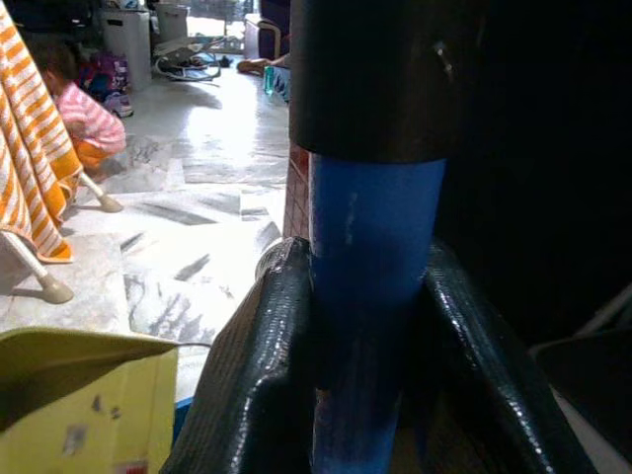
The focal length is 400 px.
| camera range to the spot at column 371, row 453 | 3.6 in |
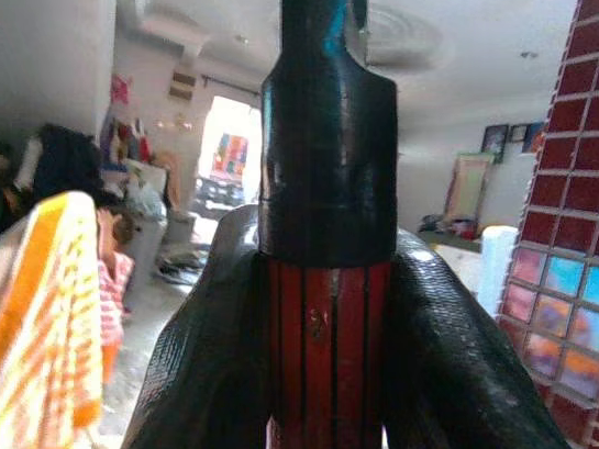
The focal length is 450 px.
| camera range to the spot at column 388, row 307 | 2.7 in |
